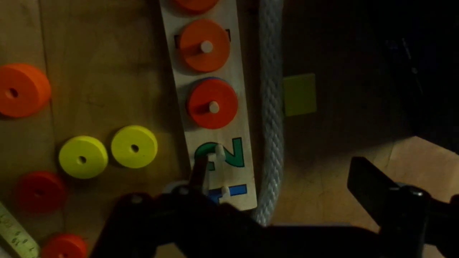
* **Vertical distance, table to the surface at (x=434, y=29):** 6 centimetres.
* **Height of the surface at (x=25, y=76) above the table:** 2 centimetres.
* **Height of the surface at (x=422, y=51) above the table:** 5 centimetres.
